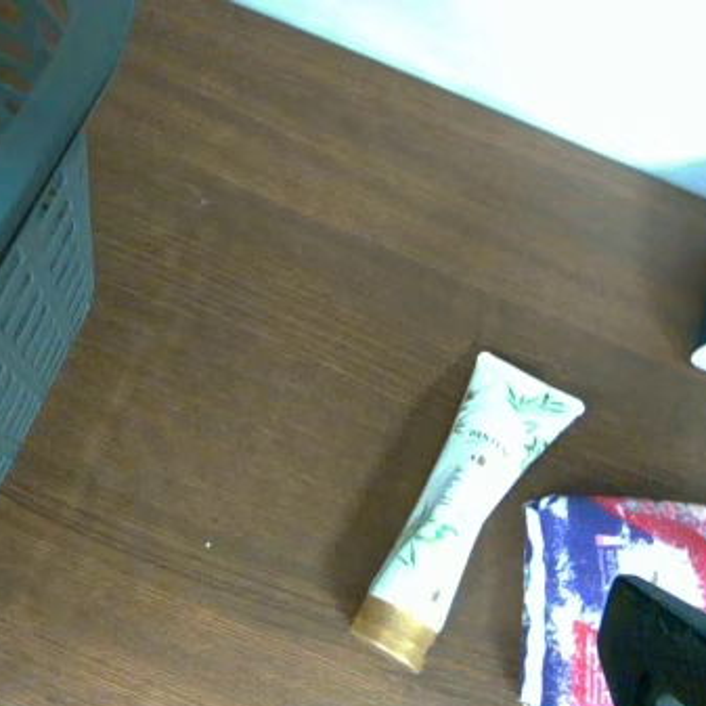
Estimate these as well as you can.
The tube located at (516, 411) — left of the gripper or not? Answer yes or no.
No

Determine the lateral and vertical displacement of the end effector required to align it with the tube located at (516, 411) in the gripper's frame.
Right: 16 cm, down: 15 cm

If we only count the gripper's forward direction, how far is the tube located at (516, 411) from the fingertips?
33 cm

